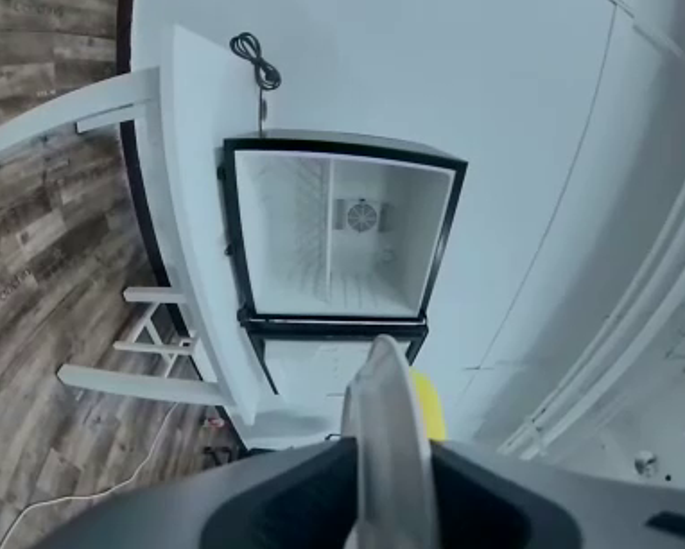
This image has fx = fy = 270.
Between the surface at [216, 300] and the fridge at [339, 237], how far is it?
39.4 centimetres
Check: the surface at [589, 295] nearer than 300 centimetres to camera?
Yes
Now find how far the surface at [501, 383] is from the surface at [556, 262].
120.4 centimetres
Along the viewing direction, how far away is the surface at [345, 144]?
48.0 centimetres
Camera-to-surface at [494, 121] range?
98.9 centimetres
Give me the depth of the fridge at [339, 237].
80.6 centimetres
